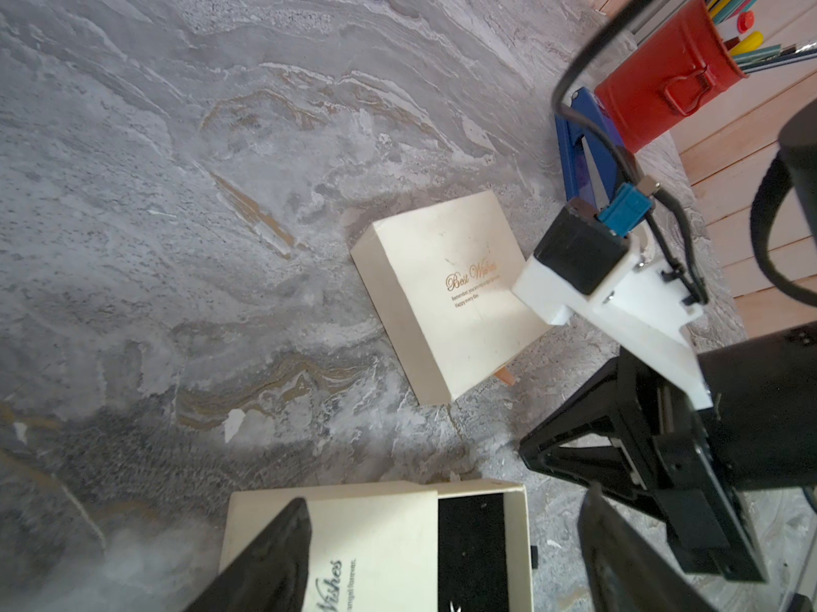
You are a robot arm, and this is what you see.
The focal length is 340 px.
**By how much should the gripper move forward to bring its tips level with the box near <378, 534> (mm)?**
20 mm

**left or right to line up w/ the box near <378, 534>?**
left

